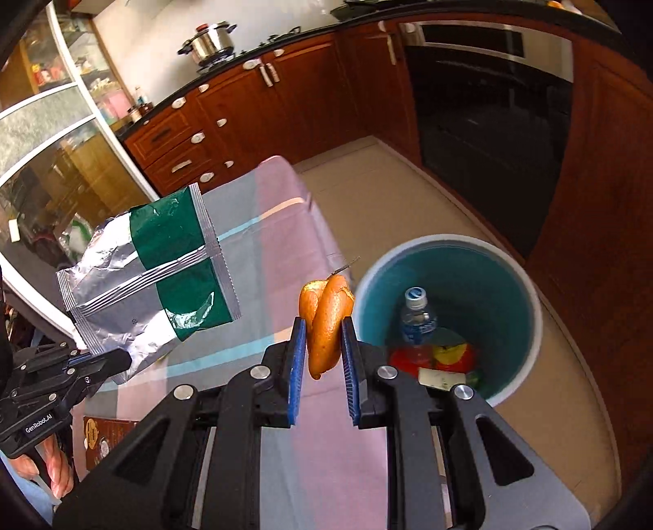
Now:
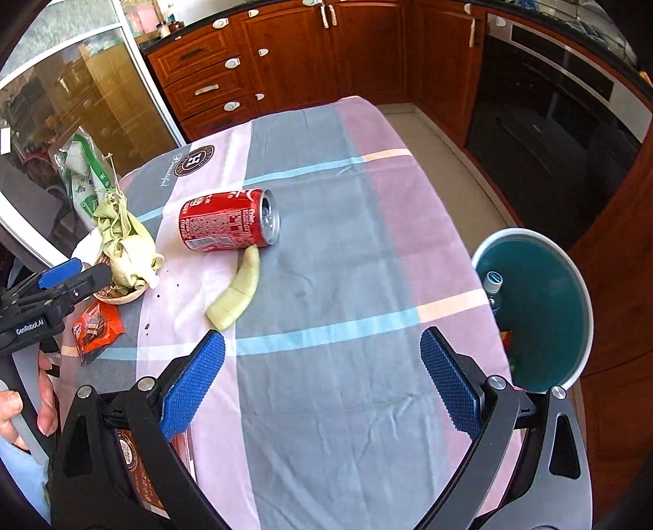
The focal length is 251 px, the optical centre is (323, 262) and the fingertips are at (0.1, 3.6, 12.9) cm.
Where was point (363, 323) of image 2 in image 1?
[236, 350]
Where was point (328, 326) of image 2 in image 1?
[215, 353]
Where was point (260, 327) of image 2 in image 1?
[179, 358]
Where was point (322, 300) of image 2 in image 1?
[214, 336]
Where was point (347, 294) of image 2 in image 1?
[229, 330]
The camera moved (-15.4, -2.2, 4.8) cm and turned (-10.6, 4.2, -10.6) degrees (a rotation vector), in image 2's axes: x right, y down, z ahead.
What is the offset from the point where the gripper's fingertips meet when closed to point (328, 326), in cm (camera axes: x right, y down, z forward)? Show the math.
Same point in image 1: (215, 353)
Lens distortion: too large to triangulate
Depth by eye: about 20.1 cm
Right of the camera = (x - centre x) * depth / focal length = (328 - 323) * 20.1 / 251 = 0.4 cm
Down from the camera = (y - centre y) * depth / focal length = (326 - 262) * 20.1 / 251 = 5.1 cm
From the fingertips = (right, down, depth) - fingertips = (0.4, 5.1, 20.1) - (0.1, 3.6, 12.9) = (0.3, 1.5, 7.2) cm
If I closed now, would that point be between the fingertips? no
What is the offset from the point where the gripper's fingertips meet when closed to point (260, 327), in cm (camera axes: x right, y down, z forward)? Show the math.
Same point in image 1: (179, 358)
Lens distortion: too large to triangulate
Depth by eye: about 20.8 cm
Right of the camera: about -5.5 cm
Down from the camera: about 5.6 cm
From the fingertips = (right, down, depth) - fingertips = (-5.5, 5.6, 20.8) - (0.1, 3.6, 12.9) = (-5.6, 2.0, 7.9) cm
If I closed now, would that point be between the fingertips? no
